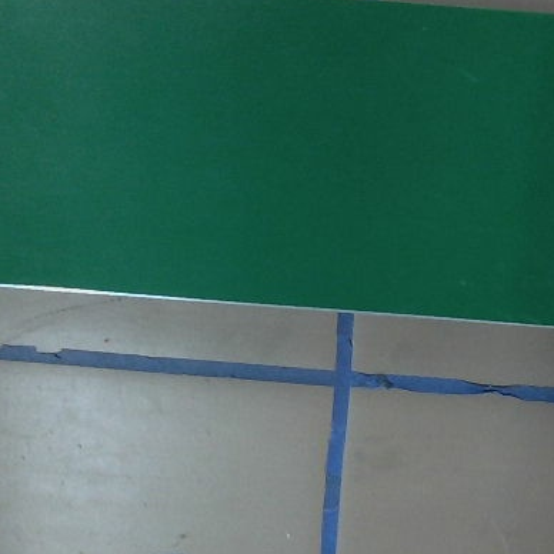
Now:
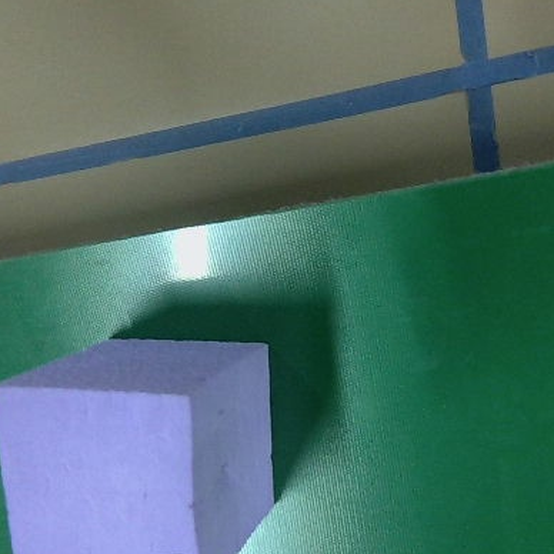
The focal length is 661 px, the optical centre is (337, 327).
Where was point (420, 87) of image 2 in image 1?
out of view
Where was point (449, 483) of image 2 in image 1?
[306, 204]
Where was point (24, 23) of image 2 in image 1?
out of view
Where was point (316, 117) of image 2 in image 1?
out of view
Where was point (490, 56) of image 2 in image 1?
out of view
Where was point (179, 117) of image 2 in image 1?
out of view
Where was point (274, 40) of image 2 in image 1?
out of view
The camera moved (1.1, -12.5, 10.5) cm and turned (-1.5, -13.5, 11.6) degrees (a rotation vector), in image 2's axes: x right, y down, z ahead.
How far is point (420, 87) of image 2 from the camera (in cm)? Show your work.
In image 1: out of view, so can't triangulate
Estimated depth ≈ 26.5 cm
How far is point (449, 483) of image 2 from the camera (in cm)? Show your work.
In image 1: (306, 204)
Lens distortion: small
Corrected for the turn = (306, 204) rotated by (1.5, 13.5, -11.6) degrees = (436, 177)
Disparity in y = 177 − 483 = -306 px
Pixels from centre = 177 − 327 = -150 px
Depth = (focal length × move down − pixels from centre × move ahead) / disparity = (661 × (-12.5) − (-150) × 10.5) / (-306) = (-8262.5 − (-1575)) / (-306) = -6687.5 / (-306) = 21.9 cm
